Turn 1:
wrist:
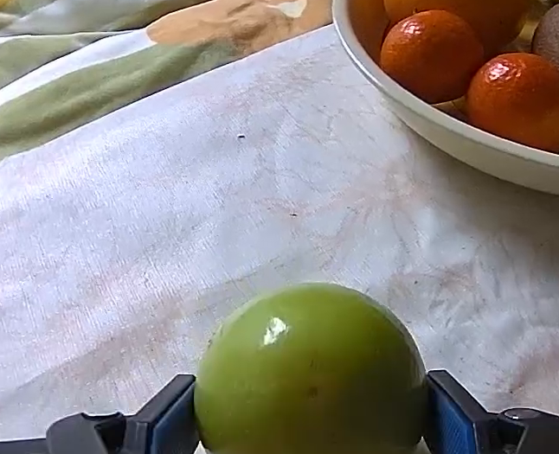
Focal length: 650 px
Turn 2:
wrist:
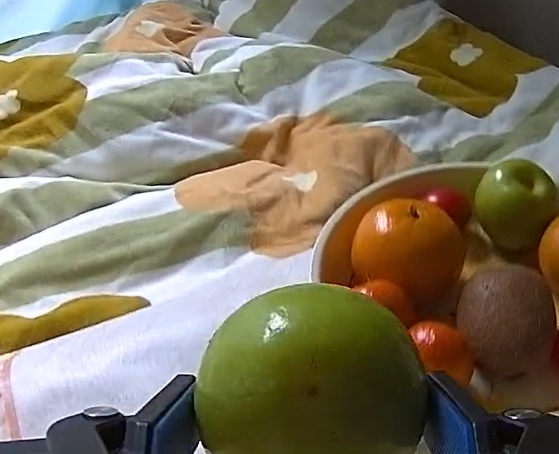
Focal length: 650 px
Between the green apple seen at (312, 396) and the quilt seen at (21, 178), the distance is seven hundred seventy-one millimetres.
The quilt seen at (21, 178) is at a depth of seven hundred ninety-nine millimetres.
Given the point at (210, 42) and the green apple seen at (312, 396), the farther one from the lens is the point at (210, 42).
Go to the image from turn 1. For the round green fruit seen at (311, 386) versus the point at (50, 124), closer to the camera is the round green fruit seen at (311, 386).
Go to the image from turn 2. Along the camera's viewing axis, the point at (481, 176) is four hundred millimetres out.
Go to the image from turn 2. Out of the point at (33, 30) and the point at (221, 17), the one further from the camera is the point at (33, 30).
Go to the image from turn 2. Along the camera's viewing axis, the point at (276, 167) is seven hundred eighty-two millimetres out.
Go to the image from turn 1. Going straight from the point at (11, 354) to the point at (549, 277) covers one hundred seventy-eight millimetres.
